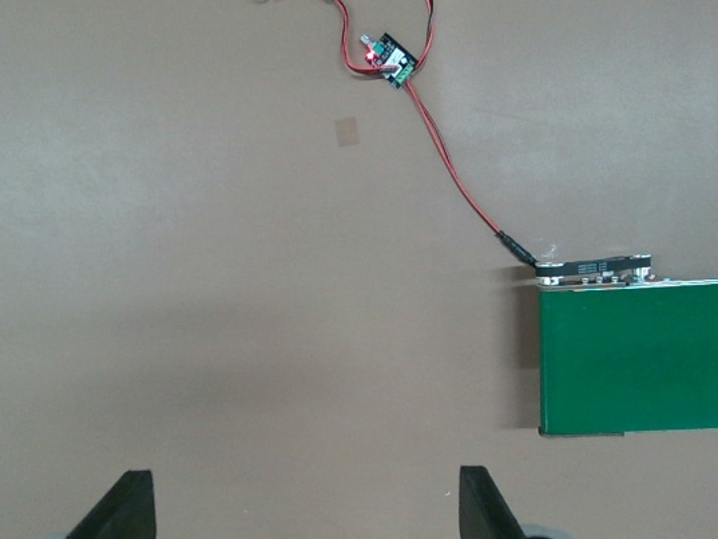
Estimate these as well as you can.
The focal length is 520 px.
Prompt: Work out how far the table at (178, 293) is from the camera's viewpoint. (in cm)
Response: 60.1 centimetres

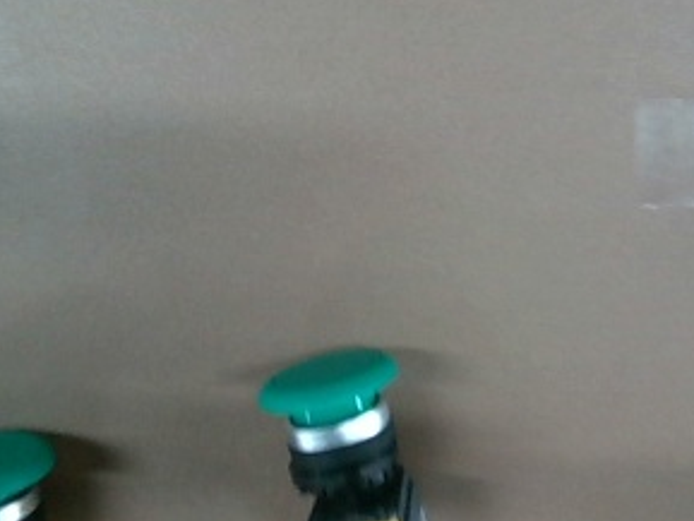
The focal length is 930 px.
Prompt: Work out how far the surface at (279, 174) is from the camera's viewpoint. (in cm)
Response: 26.6 centimetres

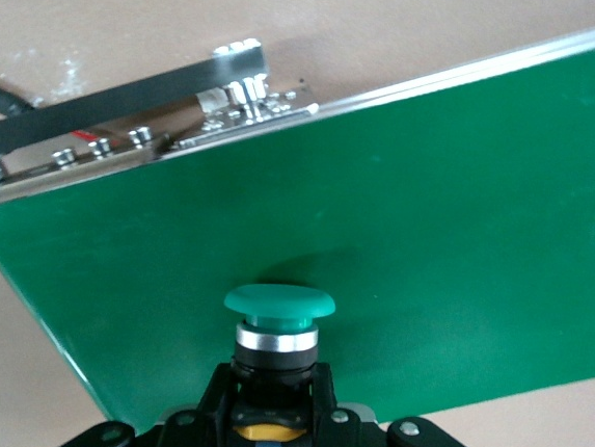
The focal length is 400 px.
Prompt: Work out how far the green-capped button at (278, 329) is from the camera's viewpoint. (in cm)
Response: 14.1 centimetres

